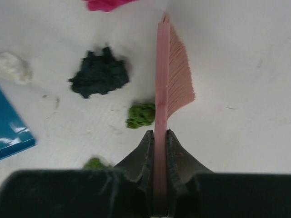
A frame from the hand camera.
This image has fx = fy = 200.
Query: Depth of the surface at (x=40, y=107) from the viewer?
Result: 0.265 m
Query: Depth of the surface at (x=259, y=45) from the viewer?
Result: 0.230 m
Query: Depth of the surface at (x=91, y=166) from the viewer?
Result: 0.291 m
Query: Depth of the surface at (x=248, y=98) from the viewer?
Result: 0.256 m
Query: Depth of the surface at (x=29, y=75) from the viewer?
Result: 0.250 m
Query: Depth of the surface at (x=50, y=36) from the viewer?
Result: 0.233 m
